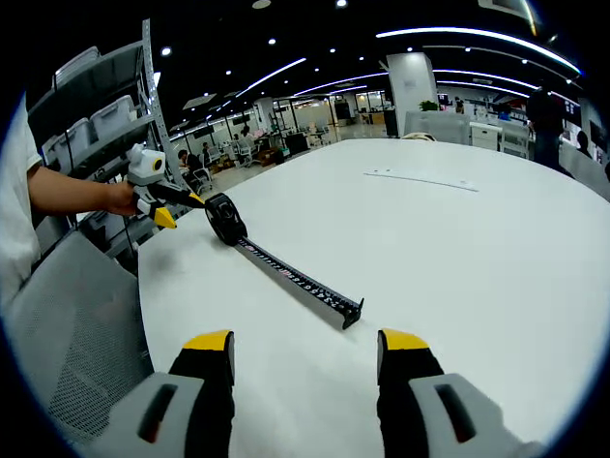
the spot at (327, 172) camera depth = 59.1 centimetres
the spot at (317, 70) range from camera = 455.7 centimetres
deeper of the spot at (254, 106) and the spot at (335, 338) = the spot at (254, 106)
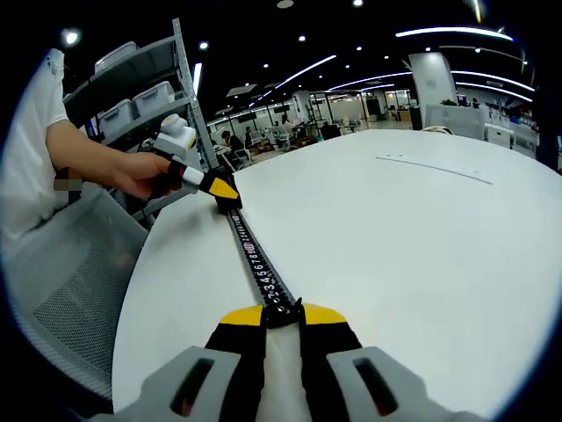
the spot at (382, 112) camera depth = 504.9 centimetres
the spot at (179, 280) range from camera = 19.3 centimetres
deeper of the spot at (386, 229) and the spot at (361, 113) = the spot at (361, 113)
